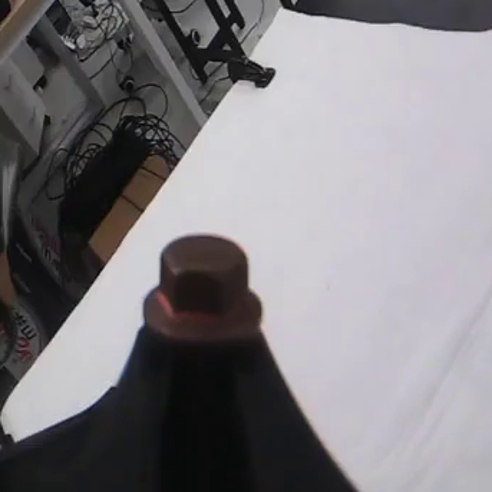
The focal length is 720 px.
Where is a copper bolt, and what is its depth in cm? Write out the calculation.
Position in the image: (201, 301)
Edges: (202, 235), (202, 340)
Span in the image = 340 - 235 = 105 px
Real span ≈ 1.5 cm
Distance from the camera = focal length * real span / span in the image = 720 * 1.5 / 105 = 10.3 cm
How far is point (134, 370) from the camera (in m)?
0.105
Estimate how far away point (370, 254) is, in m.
0.516
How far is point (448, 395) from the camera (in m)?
0.413
